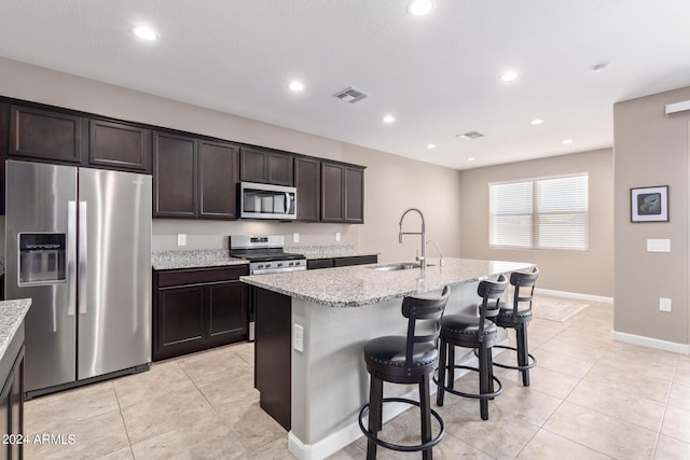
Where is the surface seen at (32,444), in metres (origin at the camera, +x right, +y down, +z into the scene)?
(-1.84, 1.27, 1.94)

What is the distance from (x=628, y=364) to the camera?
10.2ft

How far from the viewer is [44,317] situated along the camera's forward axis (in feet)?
8.21

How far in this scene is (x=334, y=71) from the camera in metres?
2.97

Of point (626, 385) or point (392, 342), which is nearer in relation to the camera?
point (392, 342)

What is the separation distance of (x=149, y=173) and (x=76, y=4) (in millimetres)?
1466

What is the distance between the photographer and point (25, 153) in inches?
104

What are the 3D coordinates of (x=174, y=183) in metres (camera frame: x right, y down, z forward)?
(-1.78, -0.48, 3.41)

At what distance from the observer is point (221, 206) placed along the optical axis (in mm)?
3768

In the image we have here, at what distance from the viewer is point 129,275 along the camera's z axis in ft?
9.42

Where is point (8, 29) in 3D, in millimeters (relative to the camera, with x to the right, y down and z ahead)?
(-2421, -1441, 2354)

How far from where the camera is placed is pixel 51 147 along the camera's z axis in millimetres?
2736

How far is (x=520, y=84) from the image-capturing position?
10.5 ft

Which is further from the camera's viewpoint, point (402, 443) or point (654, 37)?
point (654, 37)

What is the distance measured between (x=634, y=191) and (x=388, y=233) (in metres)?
3.45

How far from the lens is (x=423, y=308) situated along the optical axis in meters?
1.62

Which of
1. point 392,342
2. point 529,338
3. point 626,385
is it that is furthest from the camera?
point 529,338

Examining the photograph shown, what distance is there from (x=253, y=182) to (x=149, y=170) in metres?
1.12

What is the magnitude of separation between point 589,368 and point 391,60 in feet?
10.8

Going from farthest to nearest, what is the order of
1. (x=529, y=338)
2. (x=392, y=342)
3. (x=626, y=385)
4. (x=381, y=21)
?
(x=529, y=338) → (x=626, y=385) → (x=381, y=21) → (x=392, y=342)

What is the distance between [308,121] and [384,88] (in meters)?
1.34

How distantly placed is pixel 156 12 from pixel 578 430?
12.6ft

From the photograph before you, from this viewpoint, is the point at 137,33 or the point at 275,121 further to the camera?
the point at 275,121
